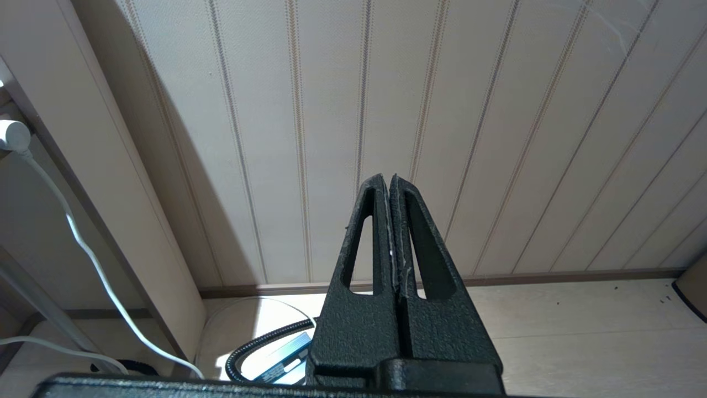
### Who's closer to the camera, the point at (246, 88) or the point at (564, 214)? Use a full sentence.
Between the point at (246, 88) and the point at (564, 214), the one closer to the camera is the point at (246, 88).

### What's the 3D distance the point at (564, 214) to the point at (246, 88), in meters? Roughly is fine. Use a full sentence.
As the crow flies, the point at (564, 214) to the point at (246, 88) is 0.90 metres.

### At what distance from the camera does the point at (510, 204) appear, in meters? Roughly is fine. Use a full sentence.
From where the picture was taken, the point at (510, 204) is about 0.97 metres away.

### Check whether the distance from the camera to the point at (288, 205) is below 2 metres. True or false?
True

